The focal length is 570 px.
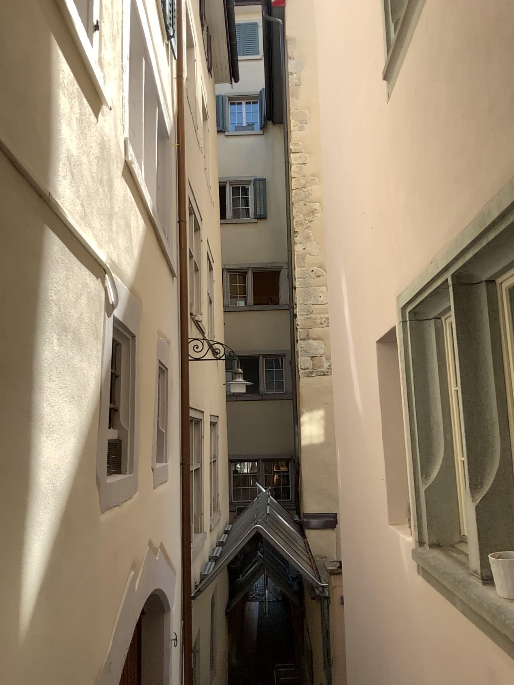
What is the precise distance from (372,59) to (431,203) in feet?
5.52

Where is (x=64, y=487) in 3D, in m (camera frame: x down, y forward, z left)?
(0.62, 2.42, 0.82)

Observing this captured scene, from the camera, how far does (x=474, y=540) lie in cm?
221

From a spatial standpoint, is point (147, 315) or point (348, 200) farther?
point (348, 200)

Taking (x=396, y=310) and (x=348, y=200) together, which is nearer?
(x=396, y=310)

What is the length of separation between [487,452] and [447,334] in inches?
21.1

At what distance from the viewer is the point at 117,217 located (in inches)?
144

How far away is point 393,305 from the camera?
3359 millimetres

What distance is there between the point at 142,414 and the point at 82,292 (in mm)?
1634

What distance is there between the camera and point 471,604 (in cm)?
208

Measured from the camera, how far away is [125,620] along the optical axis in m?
3.55

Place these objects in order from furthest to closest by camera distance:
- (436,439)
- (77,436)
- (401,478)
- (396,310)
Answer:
1. (401,478)
2. (396,310)
3. (436,439)
4. (77,436)

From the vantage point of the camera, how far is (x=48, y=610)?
7.21ft

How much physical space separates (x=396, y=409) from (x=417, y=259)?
1.20m

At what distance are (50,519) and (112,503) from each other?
1.01m

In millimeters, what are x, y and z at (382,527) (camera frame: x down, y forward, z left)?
(1210, 3699, -809)

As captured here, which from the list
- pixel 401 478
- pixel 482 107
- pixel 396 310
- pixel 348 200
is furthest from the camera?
pixel 348 200

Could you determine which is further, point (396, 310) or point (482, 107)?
point (396, 310)

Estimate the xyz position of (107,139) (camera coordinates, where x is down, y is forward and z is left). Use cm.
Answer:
(-118, 335, 89)

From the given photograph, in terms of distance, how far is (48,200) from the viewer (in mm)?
2275

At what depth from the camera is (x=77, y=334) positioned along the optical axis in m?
2.66

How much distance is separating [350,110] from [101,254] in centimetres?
251

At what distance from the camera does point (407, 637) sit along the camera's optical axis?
3178mm
